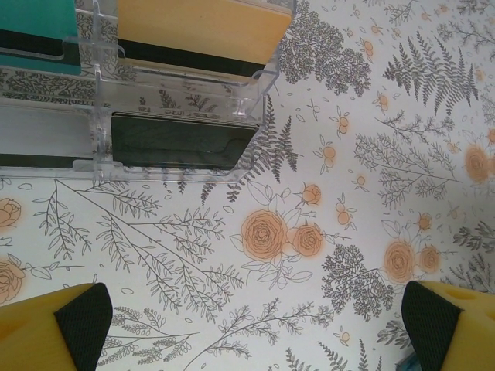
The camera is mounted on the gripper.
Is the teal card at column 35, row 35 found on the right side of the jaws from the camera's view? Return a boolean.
False
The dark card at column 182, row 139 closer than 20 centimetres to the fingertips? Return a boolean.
True
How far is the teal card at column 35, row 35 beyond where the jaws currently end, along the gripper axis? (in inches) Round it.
About 4 inches
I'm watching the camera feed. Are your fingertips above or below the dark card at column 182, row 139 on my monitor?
Below
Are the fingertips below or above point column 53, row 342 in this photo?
Above
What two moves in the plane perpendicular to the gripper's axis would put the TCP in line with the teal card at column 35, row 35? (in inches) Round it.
4 inches to the left; 3 inches up
